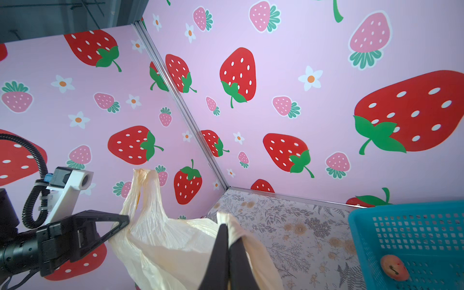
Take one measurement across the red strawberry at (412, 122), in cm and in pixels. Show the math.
Actual size ≈ 16.2 cm
Endpoints: (406, 79), (417, 150)
Size in the image = √((417 - 406)² + (150 - 79)²) = 72 px
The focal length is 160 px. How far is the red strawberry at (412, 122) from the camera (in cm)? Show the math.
Depth = focal length × actual size / size in the image = 160 × 16.2 / 72 = 36.0 cm
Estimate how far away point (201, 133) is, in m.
0.95
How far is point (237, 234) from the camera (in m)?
0.08
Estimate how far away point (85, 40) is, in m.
0.67
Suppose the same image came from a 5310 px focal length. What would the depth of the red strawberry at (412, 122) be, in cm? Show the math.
Depth = focal length × actual size / size in the image = 5310 × 16.2 / 72 = 1194.8 cm
